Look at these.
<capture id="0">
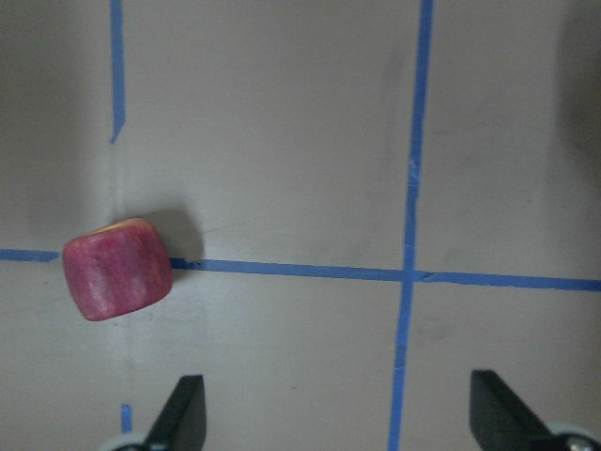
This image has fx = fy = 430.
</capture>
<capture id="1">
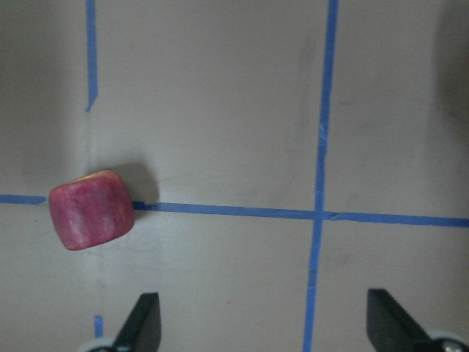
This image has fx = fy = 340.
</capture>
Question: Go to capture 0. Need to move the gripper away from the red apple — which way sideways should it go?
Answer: Right

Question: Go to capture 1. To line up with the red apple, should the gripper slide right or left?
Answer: Left

